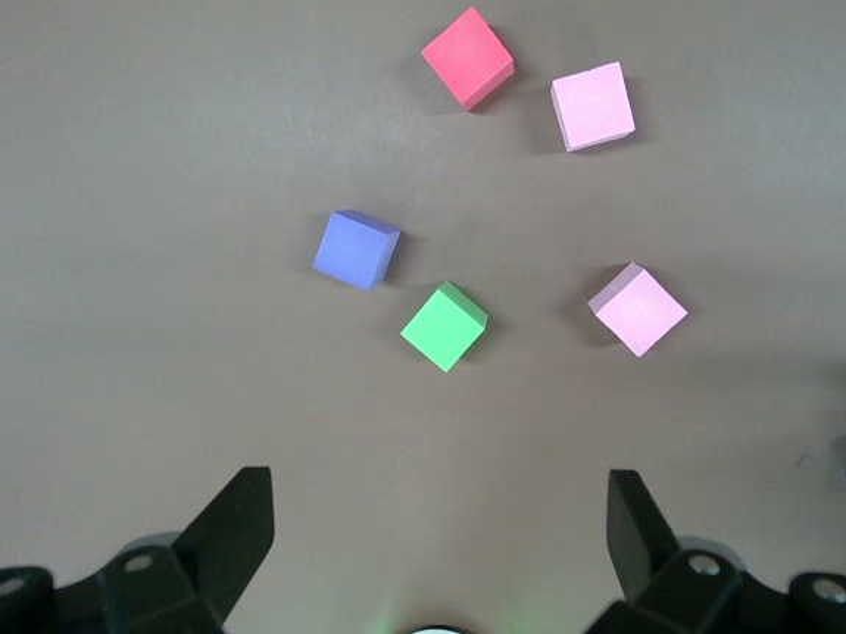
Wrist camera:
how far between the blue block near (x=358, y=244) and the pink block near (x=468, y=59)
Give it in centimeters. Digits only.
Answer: 20.0
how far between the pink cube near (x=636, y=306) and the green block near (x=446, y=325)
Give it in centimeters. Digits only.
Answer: 18.2
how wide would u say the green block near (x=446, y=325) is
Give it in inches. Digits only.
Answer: 2.4
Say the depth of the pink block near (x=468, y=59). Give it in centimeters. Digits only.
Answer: 51.4
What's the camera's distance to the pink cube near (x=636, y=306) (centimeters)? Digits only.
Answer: 53.9
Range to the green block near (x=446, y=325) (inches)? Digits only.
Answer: 21.9
